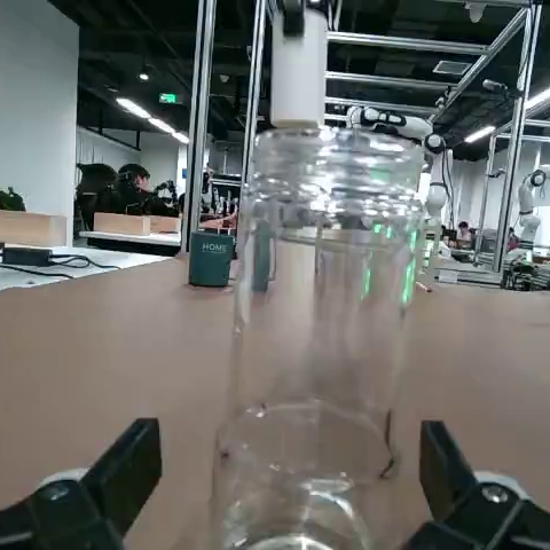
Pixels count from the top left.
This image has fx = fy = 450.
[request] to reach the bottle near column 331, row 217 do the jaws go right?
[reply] Yes.
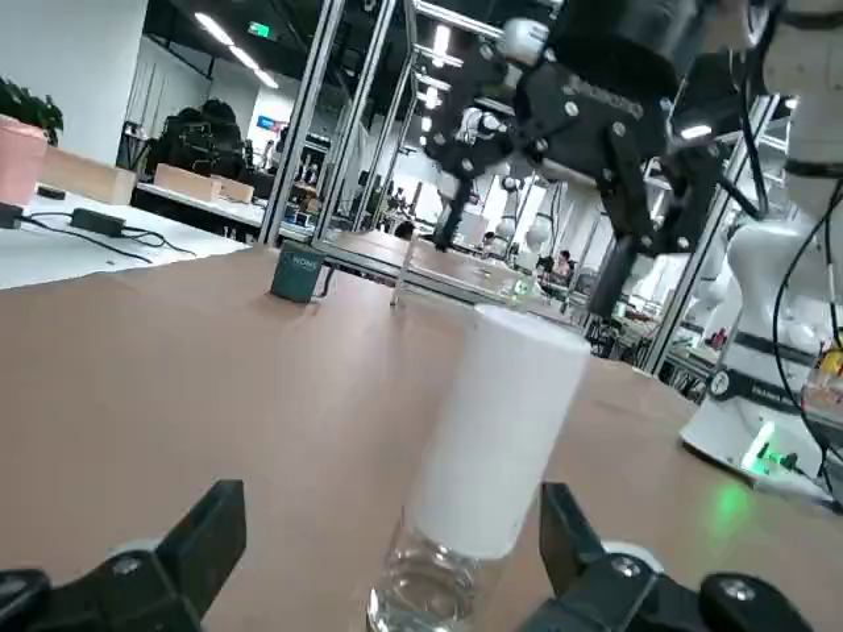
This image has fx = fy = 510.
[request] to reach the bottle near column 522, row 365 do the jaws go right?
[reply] Yes.
